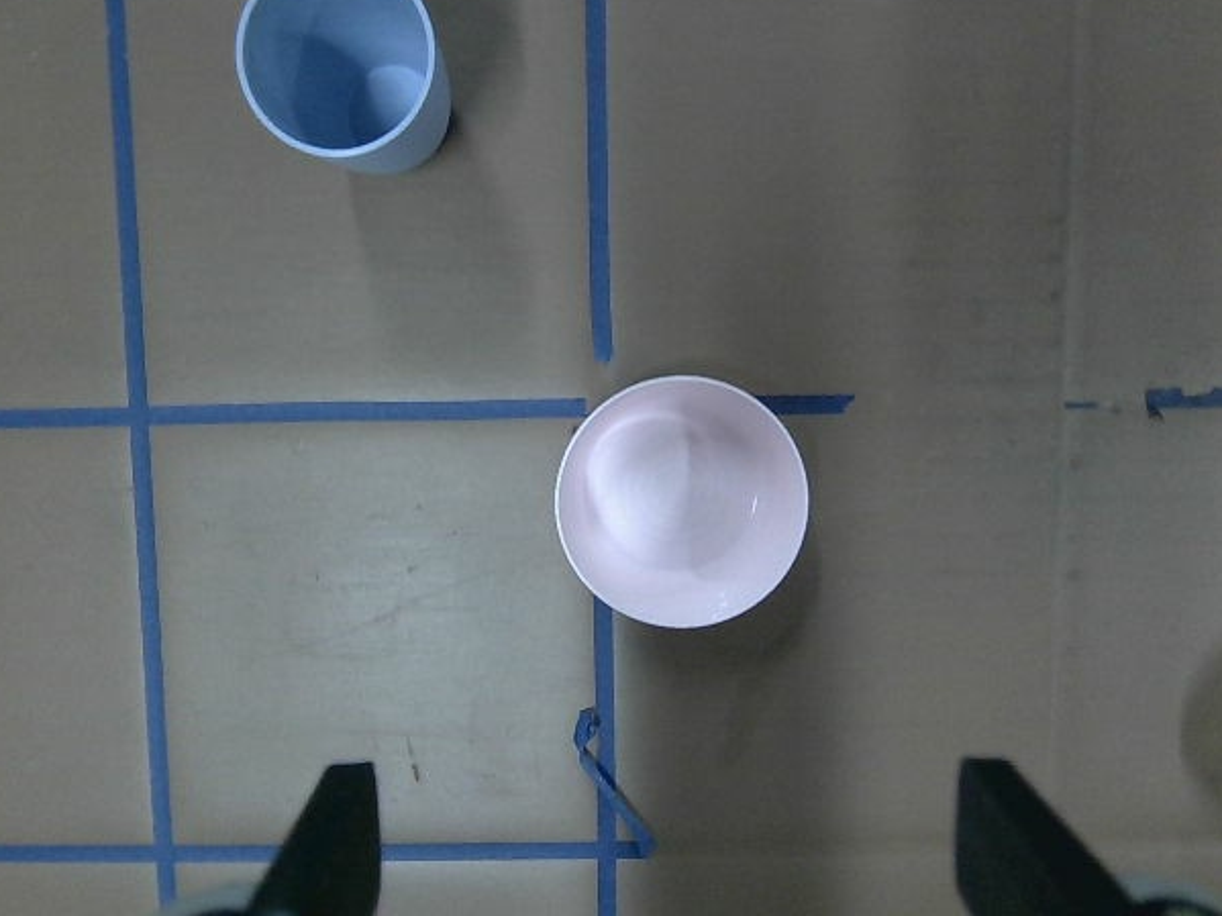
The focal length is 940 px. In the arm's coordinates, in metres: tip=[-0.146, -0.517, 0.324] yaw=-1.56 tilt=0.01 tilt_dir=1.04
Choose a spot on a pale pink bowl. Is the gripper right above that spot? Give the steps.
Pale pink bowl: pixel (680, 502)
Where the gripper would land: (632, 480)
Gap right in the image ≈ 0.025 m
Gap up in the image ≈ -0.012 m
Image right, in the arm's axes = (cos(yaw), sin(yaw)) = (cos(-1.56), sin(-1.56)) = (0.011, -1.000)
Image up, in the arm's axes = (-sin(yaw), cos(yaw)) = (1.000, 0.011)
Move = gap right × image right + gap up × image up = 0.025 × (0.011, -1.000) + (-0.012) × (1.000, 0.011) = (-0.012, -0.025) m
Goal = tip + move = (-0.146, -0.517) + (-0.012, -0.025) = (-0.158, -0.542) m
Length of the move = √((-0.012)² + (-0.025)²) = 0.028 m
Lined up (within 0.02 m)? 0.028 ≥ 0.02, so no
